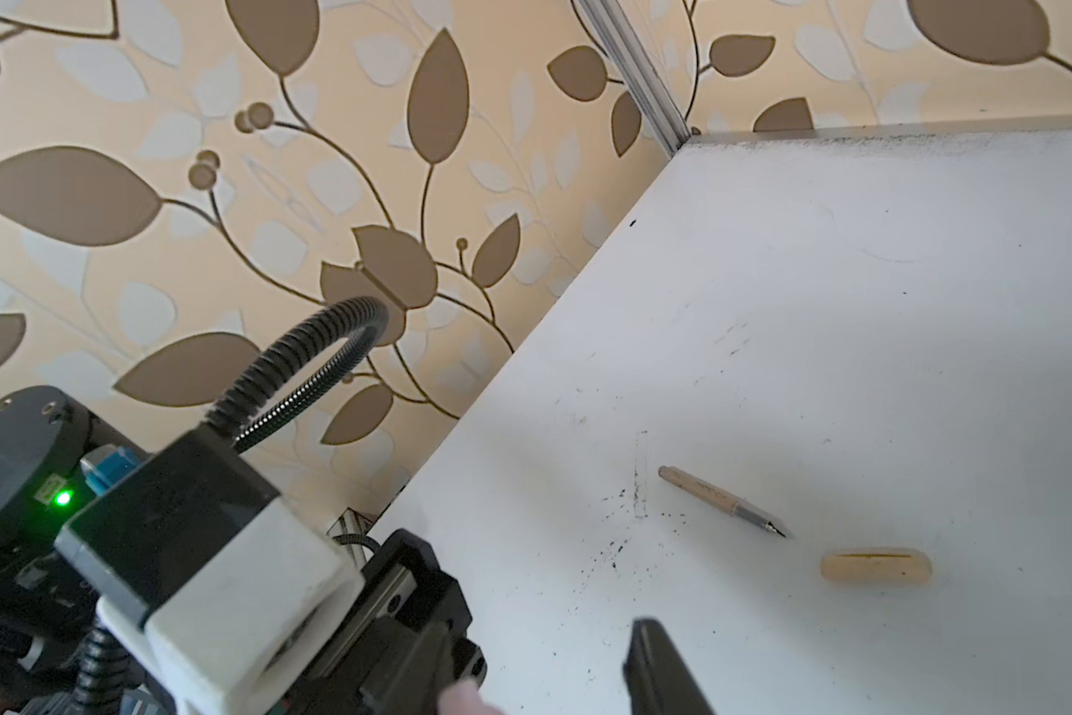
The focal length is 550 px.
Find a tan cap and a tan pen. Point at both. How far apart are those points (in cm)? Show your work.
Tan cap: at (877, 568), depth ~ 33.7 cm
Tan pen: at (723, 501), depth ~ 42.7 cm
Offset across the image ~ 6.5 cm
Depth offset = 42.7 - 33.7 = 9.0 cm
Total distance = sqrt(offset across the image**2 + depth offset**2) = sqrt(6.5**2 + 9.0**2) = 11.1 cm
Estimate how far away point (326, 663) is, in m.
0.162
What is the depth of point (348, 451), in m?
0.777
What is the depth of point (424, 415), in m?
0.819
